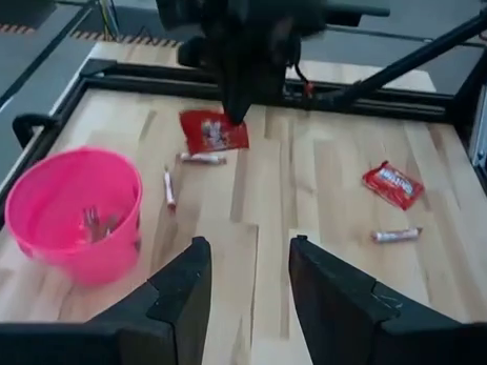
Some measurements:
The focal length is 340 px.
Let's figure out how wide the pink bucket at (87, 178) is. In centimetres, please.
Just about 14.0 cm.
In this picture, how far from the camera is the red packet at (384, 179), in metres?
It's 0.543 m away.
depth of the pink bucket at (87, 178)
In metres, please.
I'd say 0.444 m.
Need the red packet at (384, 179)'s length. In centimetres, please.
Approximately 7.9 cm.
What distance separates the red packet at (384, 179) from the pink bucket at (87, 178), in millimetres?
Best guess: 446 mm.
